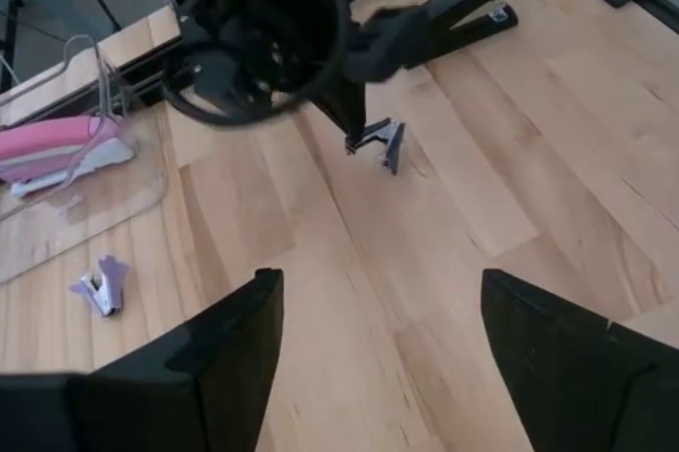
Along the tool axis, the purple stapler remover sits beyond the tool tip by 25.2 centimeters.
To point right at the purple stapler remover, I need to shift 23.9 centimeters to the left and 14.9 centimeters down.
